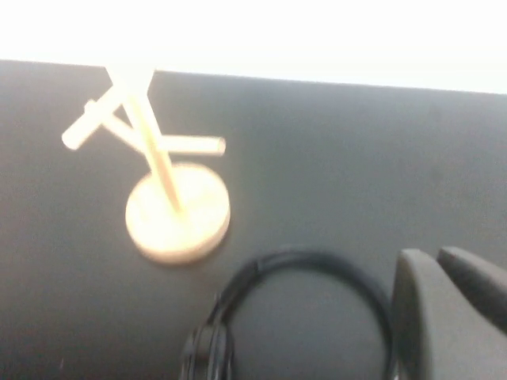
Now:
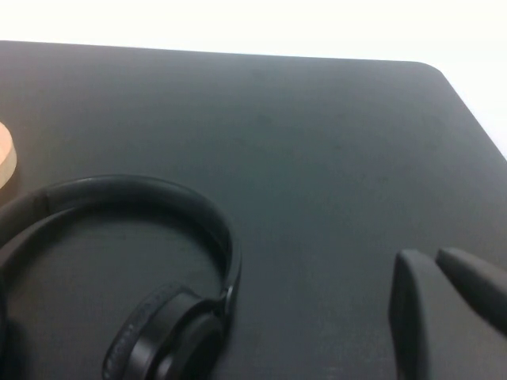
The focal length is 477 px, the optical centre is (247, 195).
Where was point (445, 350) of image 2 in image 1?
on the gripper
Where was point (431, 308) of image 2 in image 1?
on the gripper
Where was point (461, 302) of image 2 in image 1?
on the gripper
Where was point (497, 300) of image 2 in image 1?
on the gripper
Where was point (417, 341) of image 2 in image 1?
on the gripper
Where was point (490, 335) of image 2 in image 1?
on the gripper
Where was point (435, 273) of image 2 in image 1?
on the gripper
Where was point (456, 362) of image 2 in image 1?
on the gripper
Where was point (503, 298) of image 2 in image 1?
on the gripper
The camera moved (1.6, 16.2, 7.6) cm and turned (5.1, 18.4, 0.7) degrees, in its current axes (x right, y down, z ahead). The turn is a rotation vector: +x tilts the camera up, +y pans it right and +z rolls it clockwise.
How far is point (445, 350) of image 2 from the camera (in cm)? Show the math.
In image 1: it moves with the camera, so can't triangulate
Estimated depth ≈ 7.3 cm
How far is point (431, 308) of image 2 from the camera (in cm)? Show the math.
In image 1: it moves with the camera, so can't triangulate
Estimated depth ≈ 8.6 cm
